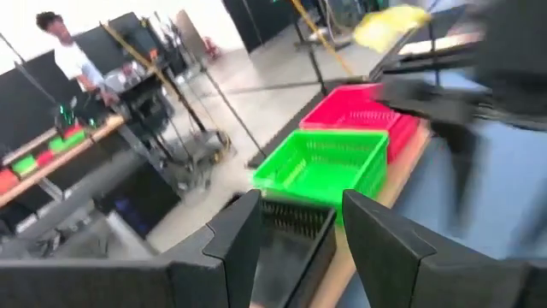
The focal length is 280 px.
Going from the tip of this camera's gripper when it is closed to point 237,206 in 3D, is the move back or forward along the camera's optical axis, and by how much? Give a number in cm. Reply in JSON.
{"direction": "back", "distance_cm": 2.0}

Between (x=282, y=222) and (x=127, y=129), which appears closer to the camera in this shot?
(x=282, y=222)

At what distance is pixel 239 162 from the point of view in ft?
9.27

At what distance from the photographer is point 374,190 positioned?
33.6 centimetres

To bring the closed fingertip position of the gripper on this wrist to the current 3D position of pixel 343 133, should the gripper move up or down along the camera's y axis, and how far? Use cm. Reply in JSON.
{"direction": "up", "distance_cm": 5.1}

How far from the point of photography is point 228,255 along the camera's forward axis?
0.208 feet

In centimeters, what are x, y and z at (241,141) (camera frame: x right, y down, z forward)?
(-39.7, -17.5, 323.1)

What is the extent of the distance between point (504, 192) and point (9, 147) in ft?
14.36

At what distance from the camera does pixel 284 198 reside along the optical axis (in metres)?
0.34

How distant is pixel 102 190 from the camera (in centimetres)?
228.2

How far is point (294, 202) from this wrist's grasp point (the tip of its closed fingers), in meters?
0.21

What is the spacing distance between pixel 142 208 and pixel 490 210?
2.59 m

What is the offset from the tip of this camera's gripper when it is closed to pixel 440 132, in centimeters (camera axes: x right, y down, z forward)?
(10.0, -3.5, 7.3)

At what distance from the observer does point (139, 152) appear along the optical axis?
8.035ft

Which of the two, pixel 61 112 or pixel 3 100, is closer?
pixel 61 112

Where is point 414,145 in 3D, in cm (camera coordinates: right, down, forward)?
(19.6, -1.6, 38.7)

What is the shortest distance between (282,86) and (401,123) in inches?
155.63

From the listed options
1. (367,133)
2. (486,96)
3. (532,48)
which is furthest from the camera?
(367,133)

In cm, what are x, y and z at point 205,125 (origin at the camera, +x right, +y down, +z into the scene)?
(-94.4, -42.1, 373.0)

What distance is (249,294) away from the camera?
0.09 metres

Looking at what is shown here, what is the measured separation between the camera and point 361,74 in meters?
3.27

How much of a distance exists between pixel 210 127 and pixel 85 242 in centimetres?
185.6

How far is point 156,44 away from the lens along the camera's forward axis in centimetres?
277.4

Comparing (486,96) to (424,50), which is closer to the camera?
(486,96)

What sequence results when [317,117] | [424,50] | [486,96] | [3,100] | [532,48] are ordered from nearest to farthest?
1. [532,48]
2. [486,96]
3. [317,117]
4. [424,50]
5. [3,100]

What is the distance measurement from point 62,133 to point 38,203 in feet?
3.73

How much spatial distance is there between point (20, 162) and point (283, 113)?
101.10 inches
